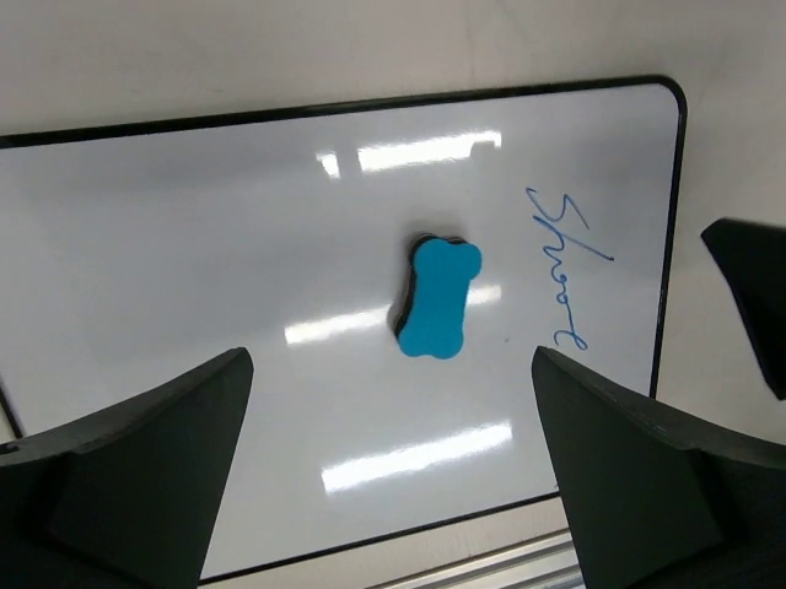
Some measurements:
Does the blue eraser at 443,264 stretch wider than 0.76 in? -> Yep.
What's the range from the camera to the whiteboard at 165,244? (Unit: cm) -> 26
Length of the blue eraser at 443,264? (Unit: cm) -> 7
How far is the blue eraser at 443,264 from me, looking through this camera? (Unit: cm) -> 27
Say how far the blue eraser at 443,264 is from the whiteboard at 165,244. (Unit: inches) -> 6
